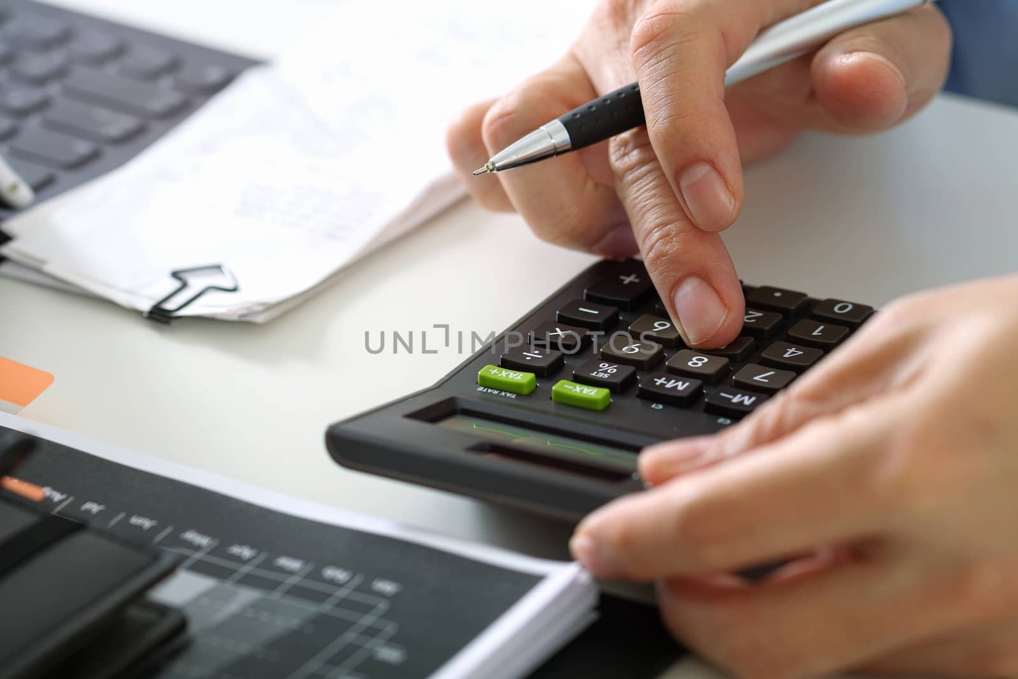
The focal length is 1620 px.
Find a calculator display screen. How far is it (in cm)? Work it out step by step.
Position in the image: (541, 442)
Edges: (437, 422), (634, 462)
Apparent size = sqrt((634 - 437)**2 + (462 - 422)**2) = 201 px
Physical size ~ 4.1 cm
Depth = focal length * physical size / apparent size = 1620 * 4.1 / 201 = 33.0 cm
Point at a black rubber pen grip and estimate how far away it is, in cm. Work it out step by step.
Position in the image: (605, 117)
Edges: (569, 133), (641, 100)
Apparent size = sqrt((641 - 569)**2 + (133 - 100)**2) = 79 px
Physical size ~ 1.9 cm
Depth = focal length * physical size / apparent size = 1620 * 1.9 / 79 = 39.0 cm
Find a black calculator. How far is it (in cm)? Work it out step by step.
Position in the image: (588, 394)
Edges: (335, 459), (873, 308)
Apparent size = sqrt((873 - 335)**2 + (459 - 308)**2) = 559 px
Physical size ~ 11.6 cm
Depth = focal length * physical size / apparent size = 1620 * 11.6 / 559 = 33.6 cm
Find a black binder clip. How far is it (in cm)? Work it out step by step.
Position in the image: (188, 288)
Edges: (144, 315), (228, 269)
Apparent size = sqrt((228 - 144)**2 + (315 - 269)**2) = 96 px
Physical size ~ 2.5 cm
Depth = focal length * physical size / apparent size = 1620 * 2.5 / 96 = 42.2 cm
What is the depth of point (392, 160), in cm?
47.9
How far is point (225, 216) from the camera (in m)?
0.456
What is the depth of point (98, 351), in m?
0.402
